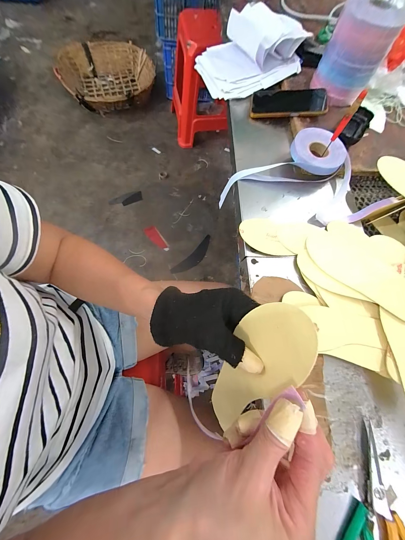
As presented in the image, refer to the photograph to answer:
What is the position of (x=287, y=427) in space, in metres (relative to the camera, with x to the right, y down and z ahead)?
(0.058, 0.108, 0.144)

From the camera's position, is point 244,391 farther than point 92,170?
No

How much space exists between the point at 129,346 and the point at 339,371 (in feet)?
1.199

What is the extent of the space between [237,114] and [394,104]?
1.225 ft

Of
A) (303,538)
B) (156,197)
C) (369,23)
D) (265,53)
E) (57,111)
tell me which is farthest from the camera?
(57,111)

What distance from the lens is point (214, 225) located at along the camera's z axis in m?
1.172

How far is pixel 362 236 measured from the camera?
38.8 cm

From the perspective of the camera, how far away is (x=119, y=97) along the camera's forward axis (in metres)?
1.475

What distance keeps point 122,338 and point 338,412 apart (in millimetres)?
370

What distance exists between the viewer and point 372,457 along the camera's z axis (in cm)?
26.6

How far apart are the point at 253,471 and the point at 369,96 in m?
0.748

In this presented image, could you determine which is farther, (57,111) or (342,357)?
(57,111)

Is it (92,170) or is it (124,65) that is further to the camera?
(124,65)

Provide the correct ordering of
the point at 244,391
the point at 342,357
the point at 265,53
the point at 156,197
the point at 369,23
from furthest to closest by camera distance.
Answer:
1. the point at 156,197
2. the point at 265,53
3. the point at 369,23
4. the point at 342,357
5. the point at 244,391

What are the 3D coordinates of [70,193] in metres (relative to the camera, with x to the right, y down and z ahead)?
(-0.779, -0.452, 1.239)

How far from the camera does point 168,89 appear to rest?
1.460 meters

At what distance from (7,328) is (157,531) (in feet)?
0.584

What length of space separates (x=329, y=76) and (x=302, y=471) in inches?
27.35

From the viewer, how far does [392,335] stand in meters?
0.309

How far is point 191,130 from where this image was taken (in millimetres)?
1276

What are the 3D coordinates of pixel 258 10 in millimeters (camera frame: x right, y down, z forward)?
(129, -600, 486)

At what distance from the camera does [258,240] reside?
372 mm

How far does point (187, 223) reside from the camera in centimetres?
119.0
